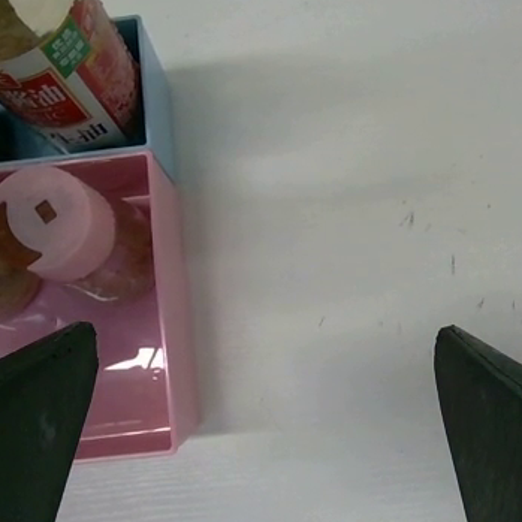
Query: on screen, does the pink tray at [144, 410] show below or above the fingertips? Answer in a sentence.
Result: In the photo, the pink tray at [144, 410] is below the fingertips.
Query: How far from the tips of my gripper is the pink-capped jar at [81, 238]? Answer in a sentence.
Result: The pink-capped jar at [81, 238] sits 13.2 centimetres from the gripper's fingertips.
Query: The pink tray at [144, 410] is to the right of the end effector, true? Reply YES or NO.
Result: NO
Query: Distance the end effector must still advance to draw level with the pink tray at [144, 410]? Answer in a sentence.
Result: Along where the gripper points, the separation between its tips and the pink tray at [144, 410] is 7.4 centimetres.
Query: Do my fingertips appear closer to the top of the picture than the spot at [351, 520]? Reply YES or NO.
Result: YES.
